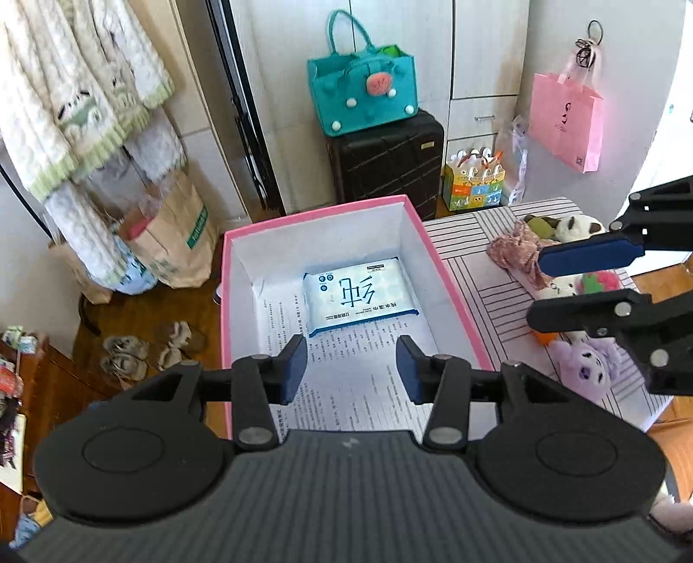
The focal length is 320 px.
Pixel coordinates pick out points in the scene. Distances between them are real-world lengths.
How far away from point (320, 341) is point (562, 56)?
3.909 feet

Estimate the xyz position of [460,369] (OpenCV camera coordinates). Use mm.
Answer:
(36, 33, 96)

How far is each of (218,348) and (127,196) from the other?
2.423 ft

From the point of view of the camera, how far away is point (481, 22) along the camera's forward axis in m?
0.810

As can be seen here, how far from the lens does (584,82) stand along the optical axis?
0.683 meters

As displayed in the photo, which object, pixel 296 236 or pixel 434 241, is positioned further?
pixel 434 241

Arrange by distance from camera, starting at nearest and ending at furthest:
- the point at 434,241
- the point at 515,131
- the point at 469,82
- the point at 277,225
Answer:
1. the point at 277,225
2. the point at 434,241
3. the point at 469,82
4. the point at 515,131

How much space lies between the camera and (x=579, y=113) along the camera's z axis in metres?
0.725

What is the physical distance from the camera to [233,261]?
0.339 metres

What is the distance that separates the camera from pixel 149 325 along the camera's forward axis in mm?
1158

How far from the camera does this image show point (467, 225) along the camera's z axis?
0.460 metres

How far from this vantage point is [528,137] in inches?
42.64

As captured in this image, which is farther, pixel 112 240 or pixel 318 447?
pixel 112 240

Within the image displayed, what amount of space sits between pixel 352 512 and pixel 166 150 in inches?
46.44

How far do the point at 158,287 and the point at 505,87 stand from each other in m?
1.709

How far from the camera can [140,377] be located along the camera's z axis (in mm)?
996

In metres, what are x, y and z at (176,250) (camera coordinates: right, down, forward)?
(-0.556, -0.054, 0.939)

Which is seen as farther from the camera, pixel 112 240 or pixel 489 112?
pixel 489 112

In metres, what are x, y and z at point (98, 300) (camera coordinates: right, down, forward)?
(-1.042, 0.136, 1.045)

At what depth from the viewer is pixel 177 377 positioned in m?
0.086

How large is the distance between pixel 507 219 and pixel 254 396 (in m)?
0.484

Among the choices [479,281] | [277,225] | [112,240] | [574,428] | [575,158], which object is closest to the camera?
[574,428]

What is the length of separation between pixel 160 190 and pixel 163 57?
0.457m
